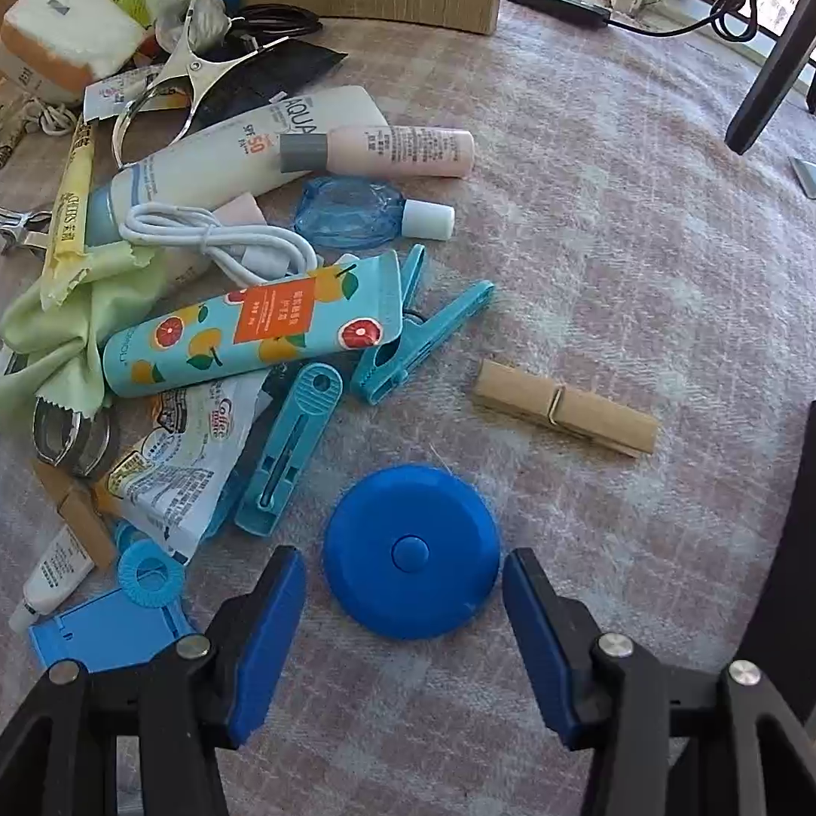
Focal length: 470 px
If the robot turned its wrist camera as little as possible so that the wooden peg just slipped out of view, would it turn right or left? left
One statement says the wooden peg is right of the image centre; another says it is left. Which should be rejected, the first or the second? the second
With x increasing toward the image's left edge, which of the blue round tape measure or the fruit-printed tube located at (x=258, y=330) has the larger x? the fruit-printed tube
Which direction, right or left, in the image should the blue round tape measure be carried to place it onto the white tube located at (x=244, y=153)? left
